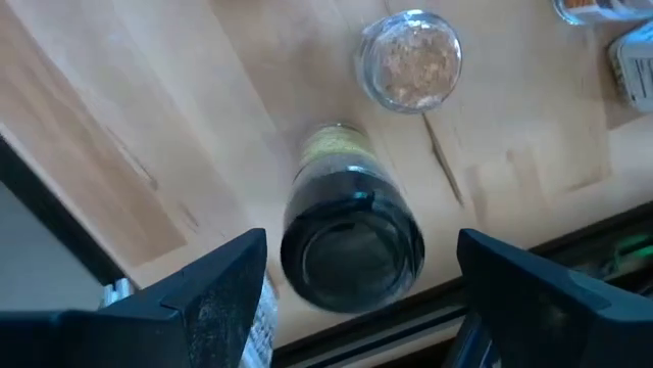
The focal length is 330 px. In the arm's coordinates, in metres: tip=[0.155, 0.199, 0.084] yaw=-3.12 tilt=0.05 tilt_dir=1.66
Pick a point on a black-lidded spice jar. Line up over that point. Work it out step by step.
Black-lidded spice jar: at (352, 250)
Going straight down, the gripper lands at: (364, 240)
Offset right in the picture ≈ -0.005 m
Offset up in the picture ≈ 0.003 m
Picture right, in the arm's axes = (cos(yaw), sin(yaw)) = (cos(-3.12), sin(-3.12)) = (-1.000, -0.022)
Picture up, in the arm's axes = (-sin(yaw), cos(yaw)) = (0.022, -1.000)
Move = offset right × picture right + offset up × picture up = -0.005 × (-1.000, -0.022) + 0.003 × (0.022, -1.000) = (0.005, -0.003) m
Goal = tip + move = (0.155, 0.199) + (0.005, -0.003) = (0.160, 0.196) m
Length of the move = √(0.005² + (-0.003)²) = 0.006 m
Lined up already (within 0.02 m)? 0.006 < 0.02, so yes
